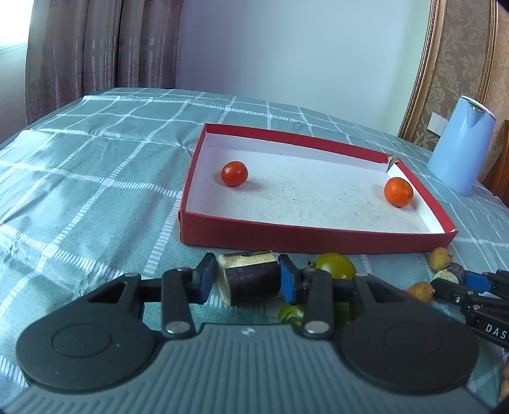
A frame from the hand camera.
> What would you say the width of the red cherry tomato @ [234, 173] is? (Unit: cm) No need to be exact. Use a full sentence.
The estimated width of the red cherry tomato @ [234, 173] is 3 cm.
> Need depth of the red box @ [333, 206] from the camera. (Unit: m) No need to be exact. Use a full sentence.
The estimated depth of the red box @ [333, 206] from the camera is 0.26 m.
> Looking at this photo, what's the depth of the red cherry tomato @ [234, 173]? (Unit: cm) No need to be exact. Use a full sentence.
Looking through the camera, the red cherry tomato @ [234, 173] is about 25 cm away.
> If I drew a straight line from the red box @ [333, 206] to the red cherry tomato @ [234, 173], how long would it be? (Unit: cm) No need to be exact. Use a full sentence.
A string stretched from the red box @ [333, 206] to the red cherry tomato @ [234, 173] would measure 12 cm.
